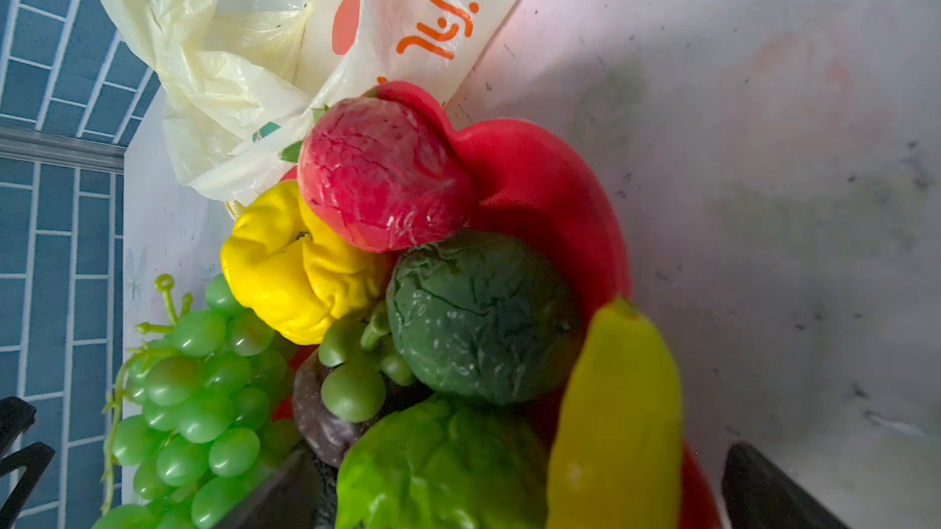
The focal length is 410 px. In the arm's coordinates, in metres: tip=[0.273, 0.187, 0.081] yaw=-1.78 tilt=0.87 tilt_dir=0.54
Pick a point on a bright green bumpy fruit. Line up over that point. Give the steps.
Bright green bumpy fruit: pixel (445, 485)
Where the gripper would land: (633, 403)
Error right in the picture: about -0.019 m
Error up in the picture: about -0.007 m
Picture right, in the arm's axes = (cos(yaw), sin(yaw)) = (cos(-1.78), sin(-1.78)) = (-0.208, -0.978)
Picture up, in the arm's axes = (-sin(yaw), cos(yaw)) = (0.978, -0.208)
Move = error right * picture right + error up * picture up = -0.019 * (-0.208, -0.978) + (-0.007) * (0.978, -0.208) = (-0.003, 0.020) m
Goal = tip + move = (0.273, 0.187) + (-0.003, 0.020) = (0.270, 0.207) m
Distance to move = sqrt((-0.003)^2 + 0.020^2) = 0.02022 m
Already lined up (within 0.02 m)? 0.02022 >= 0.02, so no
